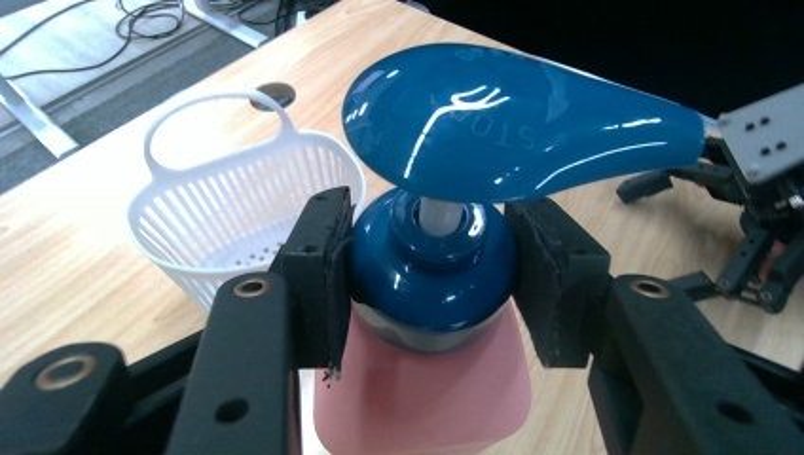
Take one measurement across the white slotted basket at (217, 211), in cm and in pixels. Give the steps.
Real size ≈ 12.2 cm
Opposite edges: (135, 241), (305, 131)
Size in the image = sqrt((305 - 135)^2 + (241 - 131)^2) = 202 px
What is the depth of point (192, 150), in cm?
40.0
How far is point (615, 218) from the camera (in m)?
0.36
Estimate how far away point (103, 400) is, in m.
0.05
